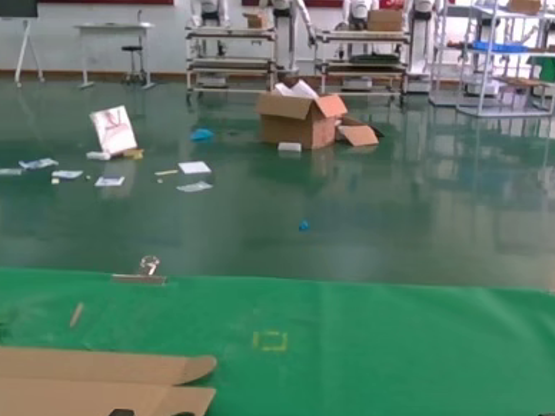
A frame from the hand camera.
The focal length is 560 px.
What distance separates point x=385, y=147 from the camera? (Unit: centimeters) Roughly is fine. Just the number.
487

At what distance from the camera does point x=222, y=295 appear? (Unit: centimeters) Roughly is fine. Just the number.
74

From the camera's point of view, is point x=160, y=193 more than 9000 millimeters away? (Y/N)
N.

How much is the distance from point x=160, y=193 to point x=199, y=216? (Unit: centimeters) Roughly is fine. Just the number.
48

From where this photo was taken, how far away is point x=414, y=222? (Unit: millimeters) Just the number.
3311

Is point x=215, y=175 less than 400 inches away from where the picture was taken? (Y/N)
Y.

